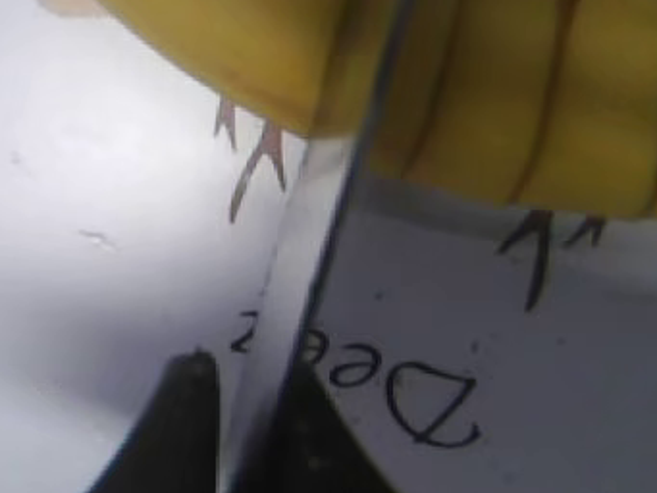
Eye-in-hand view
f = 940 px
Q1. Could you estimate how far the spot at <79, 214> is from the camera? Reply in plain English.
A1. The range from the camera to the spot at <79, 214> is 164 millimetres.

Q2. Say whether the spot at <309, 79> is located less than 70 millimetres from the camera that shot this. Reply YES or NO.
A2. NO

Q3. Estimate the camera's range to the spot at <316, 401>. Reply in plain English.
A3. Relative to the camera, the spot at <316, 401> sits at a depth of 108 millimetres.

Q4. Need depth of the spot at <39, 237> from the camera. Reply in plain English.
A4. The spot at <39, 237> sits 165 millimetres from the camera.

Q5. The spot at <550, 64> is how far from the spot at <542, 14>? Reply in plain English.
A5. Straight-line distance, the spot at <542, 14> to the spot at <550, 64>: 7 millimetres.

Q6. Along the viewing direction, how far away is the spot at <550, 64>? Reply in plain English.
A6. The spot at <550, 64> is at a depth of 133 millimetres.

